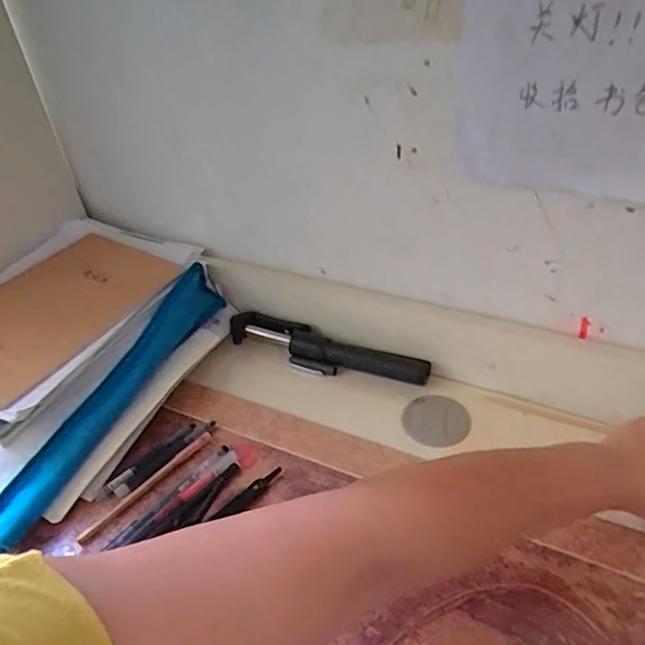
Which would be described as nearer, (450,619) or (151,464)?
(450,619)

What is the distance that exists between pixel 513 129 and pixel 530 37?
6.3 cm

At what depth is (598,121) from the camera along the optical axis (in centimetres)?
39.5

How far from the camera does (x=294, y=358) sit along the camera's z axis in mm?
629

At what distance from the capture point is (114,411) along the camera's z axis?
1.765ft

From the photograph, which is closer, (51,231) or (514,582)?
(514,582)

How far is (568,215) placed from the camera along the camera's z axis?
1.471 ft

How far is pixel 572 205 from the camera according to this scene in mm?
440

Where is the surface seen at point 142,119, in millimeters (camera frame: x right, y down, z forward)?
(-163, -183, 494)

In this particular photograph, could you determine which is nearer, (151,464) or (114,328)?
(151,464)

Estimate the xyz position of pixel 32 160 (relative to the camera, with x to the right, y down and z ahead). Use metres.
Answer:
(-0.298, -0.165, 0.558)

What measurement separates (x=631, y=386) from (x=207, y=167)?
20.23 inches

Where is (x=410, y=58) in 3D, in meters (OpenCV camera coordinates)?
(0.071, -0.213, 0.443)

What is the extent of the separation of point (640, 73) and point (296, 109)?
1.183 ft

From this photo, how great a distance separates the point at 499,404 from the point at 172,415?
1.153 feet

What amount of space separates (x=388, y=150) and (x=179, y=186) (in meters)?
0.274

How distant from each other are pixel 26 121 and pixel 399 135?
0.329 m

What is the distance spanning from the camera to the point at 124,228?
2.431 ft

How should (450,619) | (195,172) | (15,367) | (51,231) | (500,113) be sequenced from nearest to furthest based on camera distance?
1. (450,619)
2. (500,113)
3. (15,367)
4. (195,172)
5. (51,231)

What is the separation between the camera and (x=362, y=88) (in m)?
0.487

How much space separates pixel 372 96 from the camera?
481 millimetres

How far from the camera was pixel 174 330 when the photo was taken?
608 mm

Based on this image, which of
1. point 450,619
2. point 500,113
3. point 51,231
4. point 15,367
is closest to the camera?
point 450,619
